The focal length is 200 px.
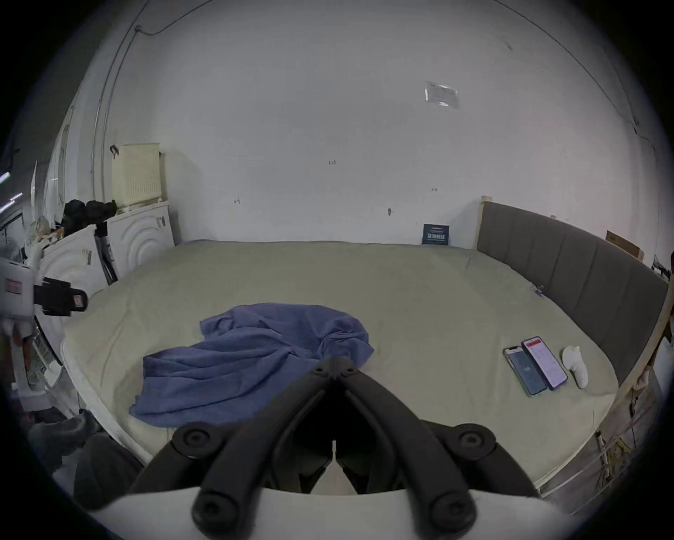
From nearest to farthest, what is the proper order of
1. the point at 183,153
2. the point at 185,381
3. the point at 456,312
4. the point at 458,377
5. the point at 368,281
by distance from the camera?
1. the point at 185,381
2. the point at 458,377
3. the point at 456,312
4. the point at 368,281
5. the point at 183,153

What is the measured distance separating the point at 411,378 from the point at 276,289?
0.464m

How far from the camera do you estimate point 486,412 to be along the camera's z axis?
0.223 meters

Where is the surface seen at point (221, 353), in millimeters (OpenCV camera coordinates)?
(-214, 155, 310)

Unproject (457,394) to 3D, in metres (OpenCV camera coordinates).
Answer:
(0.217, 0.223, 0.271)

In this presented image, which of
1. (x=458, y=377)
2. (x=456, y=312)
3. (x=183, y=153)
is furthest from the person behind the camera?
(x=183, y=153)

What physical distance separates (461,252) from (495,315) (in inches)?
23.42

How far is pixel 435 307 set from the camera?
51.7cm

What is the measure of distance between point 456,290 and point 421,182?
0.729m

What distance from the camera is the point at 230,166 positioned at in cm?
106.7

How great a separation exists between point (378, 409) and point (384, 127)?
1237 millimetres

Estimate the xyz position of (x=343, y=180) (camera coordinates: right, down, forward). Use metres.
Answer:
(0.036, -0.513, 1.067)

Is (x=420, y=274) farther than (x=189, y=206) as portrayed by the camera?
No

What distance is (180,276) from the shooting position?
687 mm

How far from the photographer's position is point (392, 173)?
1026mm

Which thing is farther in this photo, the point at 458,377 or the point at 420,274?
the point at 420,274

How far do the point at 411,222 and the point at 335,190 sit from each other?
488 mm

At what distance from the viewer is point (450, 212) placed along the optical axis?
107.1 centimetres

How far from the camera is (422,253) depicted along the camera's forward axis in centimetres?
94.0

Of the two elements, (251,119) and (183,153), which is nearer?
(251,119)

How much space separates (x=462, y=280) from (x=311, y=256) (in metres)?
0.652

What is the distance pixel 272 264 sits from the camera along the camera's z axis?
811mm

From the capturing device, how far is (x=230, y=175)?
3.590 feet
